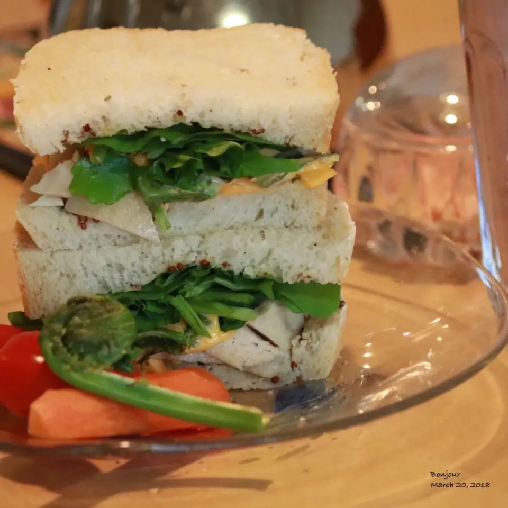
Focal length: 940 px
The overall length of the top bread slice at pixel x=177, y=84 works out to 3.8in.
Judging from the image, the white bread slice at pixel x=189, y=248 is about 4.1in long.
